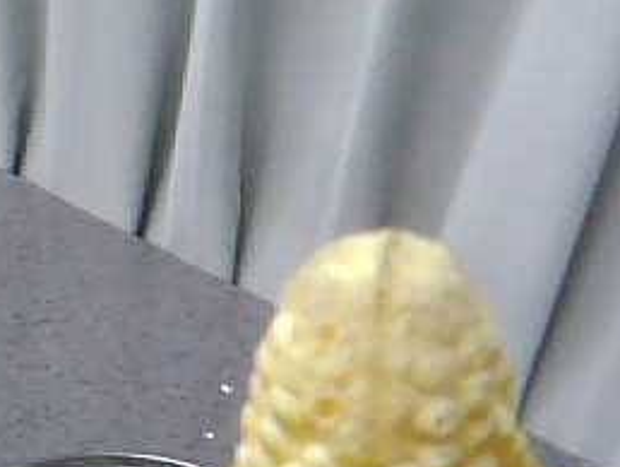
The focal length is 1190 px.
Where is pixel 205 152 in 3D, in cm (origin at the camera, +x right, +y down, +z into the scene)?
(-7.5, -5.7, 86.5)

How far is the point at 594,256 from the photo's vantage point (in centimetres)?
76.3

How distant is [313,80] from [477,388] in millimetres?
738

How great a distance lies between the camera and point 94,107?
0.915 metres

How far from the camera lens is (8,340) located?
84.2 cm

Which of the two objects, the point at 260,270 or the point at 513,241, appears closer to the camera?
the point at 513,241

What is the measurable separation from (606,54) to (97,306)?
1.367ft

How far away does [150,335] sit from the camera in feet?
2.835

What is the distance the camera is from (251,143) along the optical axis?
0.875 m

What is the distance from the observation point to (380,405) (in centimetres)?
10.1

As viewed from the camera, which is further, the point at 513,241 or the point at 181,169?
the point at 181,169

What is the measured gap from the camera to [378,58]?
0.748m

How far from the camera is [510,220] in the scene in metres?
0.762

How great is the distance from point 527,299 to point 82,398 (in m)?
0.304

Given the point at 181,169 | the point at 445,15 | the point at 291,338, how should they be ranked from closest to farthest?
the point at 291,338 < the point at 445,15 < the point at 181,169

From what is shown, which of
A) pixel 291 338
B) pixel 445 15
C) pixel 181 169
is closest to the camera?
pixel 291 338

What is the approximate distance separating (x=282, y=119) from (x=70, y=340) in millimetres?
216

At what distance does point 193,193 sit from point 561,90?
30.8 cm

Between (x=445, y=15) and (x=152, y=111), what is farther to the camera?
(x=152, y=111)

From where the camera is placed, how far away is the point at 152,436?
783mm

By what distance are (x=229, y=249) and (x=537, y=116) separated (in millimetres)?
295

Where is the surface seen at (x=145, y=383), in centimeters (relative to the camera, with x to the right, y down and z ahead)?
(-11.3, 10.4, 82.4)

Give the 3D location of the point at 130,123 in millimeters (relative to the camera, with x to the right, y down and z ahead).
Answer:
(-135, -82, 912)
